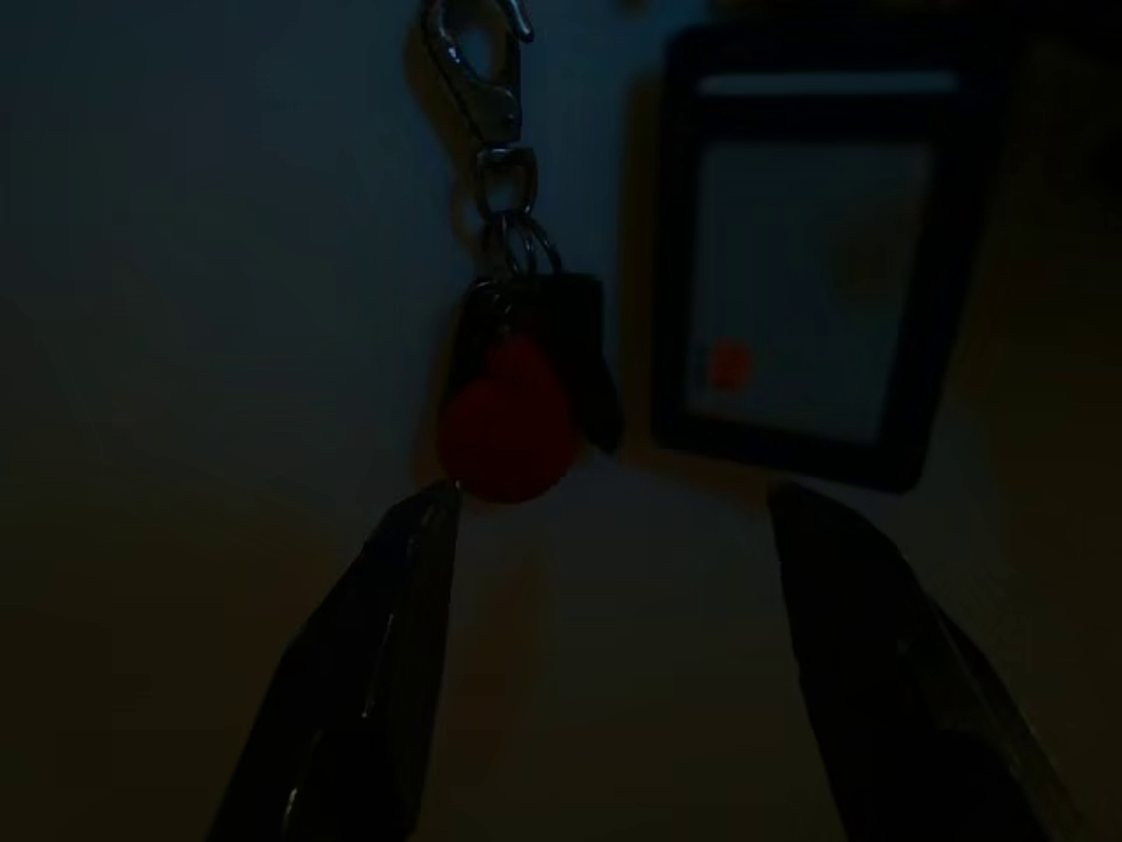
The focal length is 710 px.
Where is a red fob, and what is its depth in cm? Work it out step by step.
Position in the image: (511, 416)
Edges: (465, 387), (567, 470)
Size in the image = sqrt((567 - 465)^2 + (470 - 387)^2) = 132 px
Actual size: about 2.9 cm
Depth = focal length * actual size / size in the image = 710 * 2.9 / 132 = 15.6 cm
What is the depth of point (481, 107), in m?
0.146
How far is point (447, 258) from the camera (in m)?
0.165
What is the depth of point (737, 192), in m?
0.125
